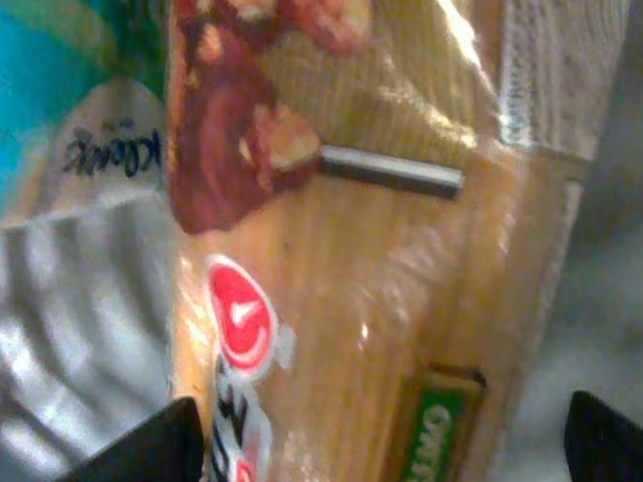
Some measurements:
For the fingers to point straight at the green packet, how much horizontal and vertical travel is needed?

0.050m left, 0.067m up

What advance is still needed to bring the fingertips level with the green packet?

0.006m

